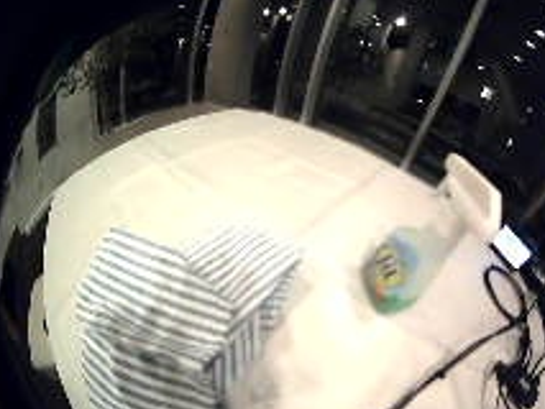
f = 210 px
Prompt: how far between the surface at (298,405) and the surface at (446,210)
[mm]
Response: 226 mm or so.

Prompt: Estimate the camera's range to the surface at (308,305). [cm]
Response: It's 22.7 cm away.

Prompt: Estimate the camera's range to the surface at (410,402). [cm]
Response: It's roughly 11.4 cm from the lens.

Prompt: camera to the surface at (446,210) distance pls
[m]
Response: The surface at (446,210) sits about 0.131 m away.

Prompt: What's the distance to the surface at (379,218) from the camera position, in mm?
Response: 374 mm, roughly.

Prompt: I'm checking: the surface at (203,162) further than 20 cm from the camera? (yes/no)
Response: yes

